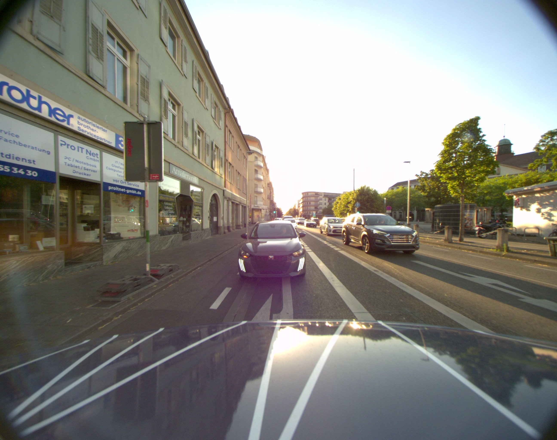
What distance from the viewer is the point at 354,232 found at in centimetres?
917

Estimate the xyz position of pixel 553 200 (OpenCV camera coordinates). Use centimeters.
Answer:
(1953, -154, 1395)

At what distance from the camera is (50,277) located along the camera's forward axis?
4.26 metres

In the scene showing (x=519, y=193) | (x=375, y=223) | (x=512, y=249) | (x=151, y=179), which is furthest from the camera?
(x=519, y=193)

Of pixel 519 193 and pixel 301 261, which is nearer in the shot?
pixel 301 261

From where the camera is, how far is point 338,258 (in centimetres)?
782

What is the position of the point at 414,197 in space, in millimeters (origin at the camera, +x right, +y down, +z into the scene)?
(48799, -9053, 70642)

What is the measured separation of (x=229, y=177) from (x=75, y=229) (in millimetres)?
14495

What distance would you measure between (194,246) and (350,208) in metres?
32.6

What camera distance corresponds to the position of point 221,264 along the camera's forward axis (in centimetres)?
683

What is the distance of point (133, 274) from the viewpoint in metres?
5.23

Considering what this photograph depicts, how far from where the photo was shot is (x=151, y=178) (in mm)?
4059

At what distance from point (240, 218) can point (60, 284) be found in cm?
1934

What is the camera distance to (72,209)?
5.47 metres

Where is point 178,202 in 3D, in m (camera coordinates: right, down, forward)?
(-5.68, -1.10, 10.96)

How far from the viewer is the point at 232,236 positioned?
1643 cm

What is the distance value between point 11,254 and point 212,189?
10699 millimetres

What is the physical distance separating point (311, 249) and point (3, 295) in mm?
9433

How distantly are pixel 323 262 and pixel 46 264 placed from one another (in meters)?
7.23

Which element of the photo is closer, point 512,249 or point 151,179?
point 151,179

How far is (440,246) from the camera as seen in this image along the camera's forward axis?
1151 centimetres

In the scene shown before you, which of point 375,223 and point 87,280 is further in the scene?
point 375,223

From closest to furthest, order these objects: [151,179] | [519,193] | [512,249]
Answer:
[151,179], [512,249], [519,193]
